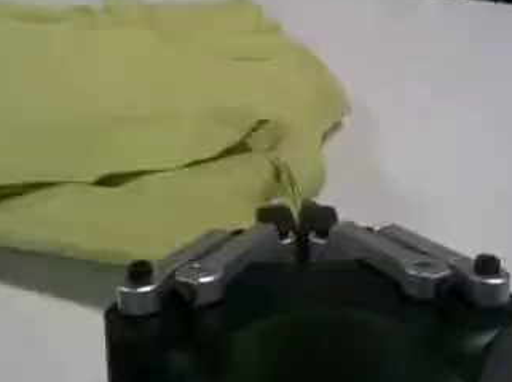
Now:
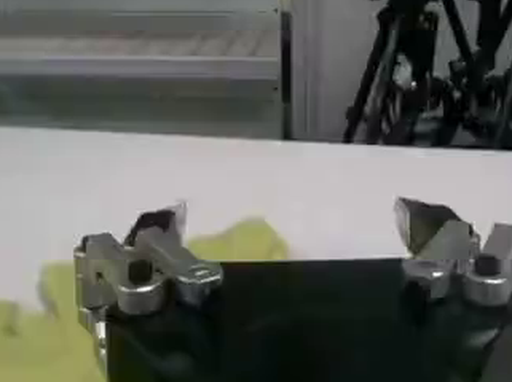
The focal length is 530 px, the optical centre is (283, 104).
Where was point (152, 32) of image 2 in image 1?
out of view
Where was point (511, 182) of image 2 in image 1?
[434, 9]
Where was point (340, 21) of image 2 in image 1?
out of view
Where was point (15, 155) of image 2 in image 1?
out of view
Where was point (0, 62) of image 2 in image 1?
out of view
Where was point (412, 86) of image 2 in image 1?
out of view
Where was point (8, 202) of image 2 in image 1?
out of view
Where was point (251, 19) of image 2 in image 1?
out of view
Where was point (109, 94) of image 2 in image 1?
out of view
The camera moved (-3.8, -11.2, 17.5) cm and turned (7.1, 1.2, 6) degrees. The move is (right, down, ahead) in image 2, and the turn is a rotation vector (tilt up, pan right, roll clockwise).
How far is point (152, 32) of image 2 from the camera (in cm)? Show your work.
In image 1: out of view, so can't triangulate
Depth by eye ≈ 118.3 cm
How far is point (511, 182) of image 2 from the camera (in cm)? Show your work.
In image 1: (434, 9)
Lens distortion: small
Without the rotation = (434, 9) rotated by (-7.1, -1.2, -6) degrees = (413, 62)
Parallax in y = 62 − 182 = -120 px
Pixels from centre = 62 − 104 = -42 px
Depth = (focal length × move down − pixels from centre × move ahead) / parallax = (530 × (-11.2) − (-42) × 17.5) / (-120) = (-5936 − (-735)) / (-120) = -5201 / (-120) = 43.3 cm
